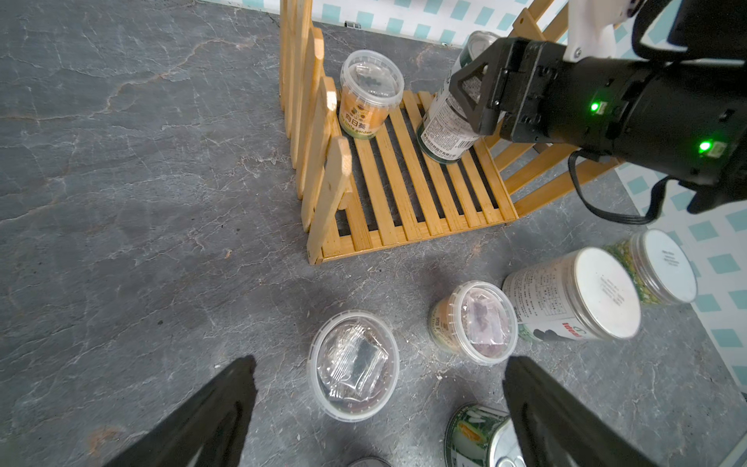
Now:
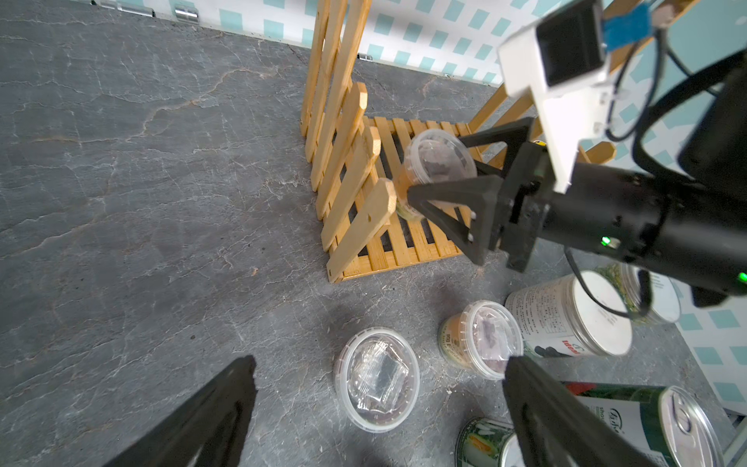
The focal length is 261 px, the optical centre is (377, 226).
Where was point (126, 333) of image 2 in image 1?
[88, 319]
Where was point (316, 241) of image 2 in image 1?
[295, 221]
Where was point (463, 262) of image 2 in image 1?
[458, 241]
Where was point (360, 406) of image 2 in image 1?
[332, 394]
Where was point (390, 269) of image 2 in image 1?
[376, 250]
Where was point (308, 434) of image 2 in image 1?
[285, 421]
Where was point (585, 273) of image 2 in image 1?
[590, 250]
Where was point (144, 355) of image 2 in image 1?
[107, 341]
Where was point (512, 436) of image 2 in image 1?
[505, 426]
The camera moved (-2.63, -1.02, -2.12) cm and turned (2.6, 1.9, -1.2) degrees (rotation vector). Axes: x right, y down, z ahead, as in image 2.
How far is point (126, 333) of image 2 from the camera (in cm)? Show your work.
In image 1: (88, 319)
Lens distortion: small
Without the rotation = (88, 319) rotated by (-2.6, -1.9, 1.2) degrees = (60, 330)
Parallax in x = 60 - 126 = -66 px
Pixels from centre = 60 - 377 = -317 px
Depth = (focal length · move right - pixels from centre · move ahead) / parallax = (261 · (-2.63) - (-317) · (-2.12)) / (-66) = (-686.43 - 672.04) / (-66) = -1358.47 / (-66) = 20.6 cm
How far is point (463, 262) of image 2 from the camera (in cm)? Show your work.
In image 1: (458, 241)
Lens distortion: small
Without the rotation = (458, 241) rotated by (-2.6, -1.9, 1.2) degrees = (448, 254)
Parallax in x = 448 - 463 = -15 px
Pixels from centre = 448 - 377 = 71 px
Depth = (focal length · move right - pixels from centre · move ahead) / parallax = (261 · (-2.63) - 71 · (-2.12)) / (-15) = (-686.43 - (-150.52)) / (-15) = -535.91 / (-15) = 35.7 cm
